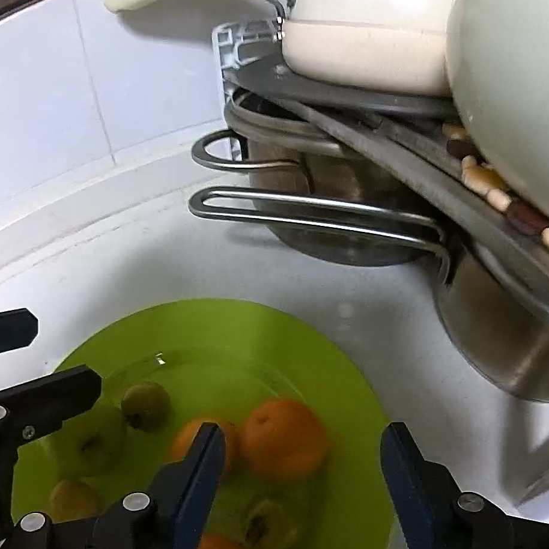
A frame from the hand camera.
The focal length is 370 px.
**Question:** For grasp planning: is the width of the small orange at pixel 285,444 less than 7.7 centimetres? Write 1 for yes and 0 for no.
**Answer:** 1

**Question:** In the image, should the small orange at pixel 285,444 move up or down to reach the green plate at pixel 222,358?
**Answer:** Up.

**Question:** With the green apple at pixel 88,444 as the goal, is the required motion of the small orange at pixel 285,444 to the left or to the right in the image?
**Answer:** Left.

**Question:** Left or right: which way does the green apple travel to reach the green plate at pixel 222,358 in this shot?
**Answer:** Right.

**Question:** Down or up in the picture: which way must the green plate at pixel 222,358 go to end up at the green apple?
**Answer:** Down.

